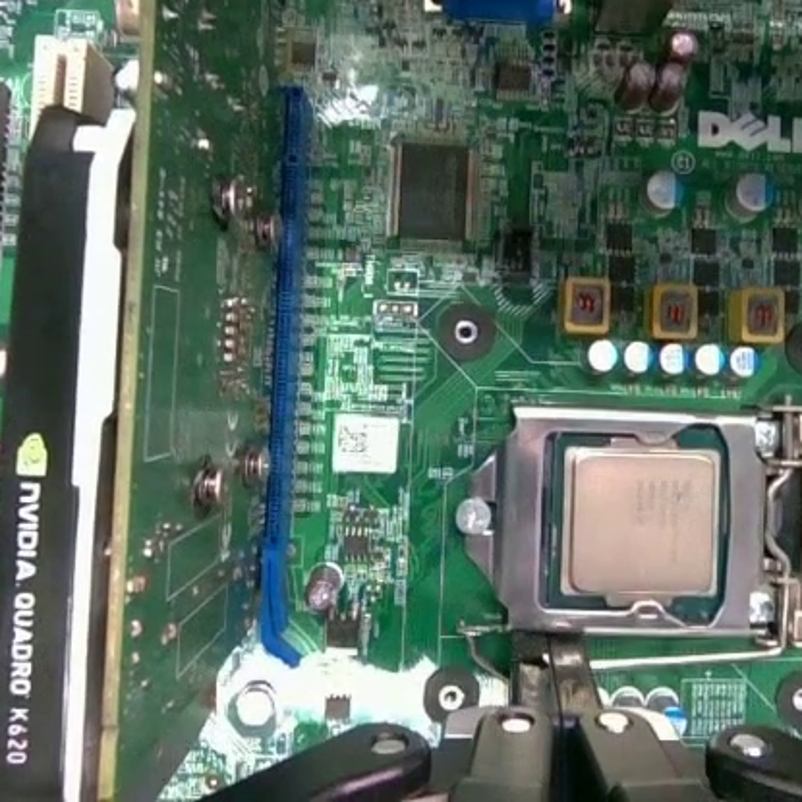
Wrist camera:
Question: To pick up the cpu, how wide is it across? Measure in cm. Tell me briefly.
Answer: Maybe 3.2 cm.

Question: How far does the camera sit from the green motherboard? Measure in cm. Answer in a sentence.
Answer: It's roughly 15.9 cm from the lens.

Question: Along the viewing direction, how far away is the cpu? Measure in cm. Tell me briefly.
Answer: Around 15.6 cm.

